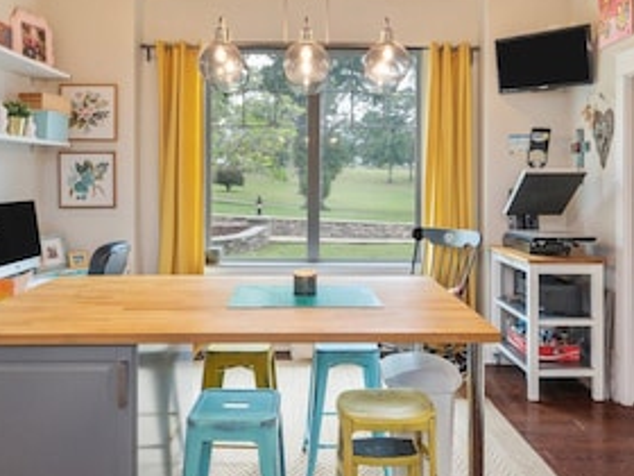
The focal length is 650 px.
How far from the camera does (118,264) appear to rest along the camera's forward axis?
397 cm

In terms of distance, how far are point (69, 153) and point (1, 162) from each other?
25.1 inches

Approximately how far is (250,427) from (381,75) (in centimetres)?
141

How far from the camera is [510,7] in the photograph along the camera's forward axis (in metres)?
4.57

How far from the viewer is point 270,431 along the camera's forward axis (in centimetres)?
209

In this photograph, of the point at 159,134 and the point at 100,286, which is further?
the point at 159,134

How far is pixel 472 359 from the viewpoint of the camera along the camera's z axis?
214 centimetres

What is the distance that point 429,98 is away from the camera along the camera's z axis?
15.6 feet

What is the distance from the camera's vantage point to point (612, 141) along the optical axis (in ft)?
13.2

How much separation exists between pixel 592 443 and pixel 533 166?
1.95 m

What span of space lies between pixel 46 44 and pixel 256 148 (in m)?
1.68

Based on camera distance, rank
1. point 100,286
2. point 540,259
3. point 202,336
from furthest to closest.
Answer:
point 540,259
point 100,286
point 202,336

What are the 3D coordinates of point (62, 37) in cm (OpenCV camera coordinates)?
(-179, -142, 445)

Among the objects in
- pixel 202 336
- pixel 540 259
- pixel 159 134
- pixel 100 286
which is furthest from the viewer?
pixel 159 134

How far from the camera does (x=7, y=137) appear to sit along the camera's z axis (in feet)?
11.6

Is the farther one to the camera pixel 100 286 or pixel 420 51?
pixel 420 51

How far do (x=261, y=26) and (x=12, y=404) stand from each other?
3.50 m

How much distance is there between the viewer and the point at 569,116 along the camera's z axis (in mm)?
4633

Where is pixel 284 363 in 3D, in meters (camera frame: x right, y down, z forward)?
(-0.24, 0.88, 4.77)

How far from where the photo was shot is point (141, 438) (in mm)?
2188

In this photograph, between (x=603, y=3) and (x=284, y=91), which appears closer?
(x=603, y=3)

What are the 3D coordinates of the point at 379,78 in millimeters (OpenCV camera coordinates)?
(250, -652, 2584)

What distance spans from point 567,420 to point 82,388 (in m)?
2.78
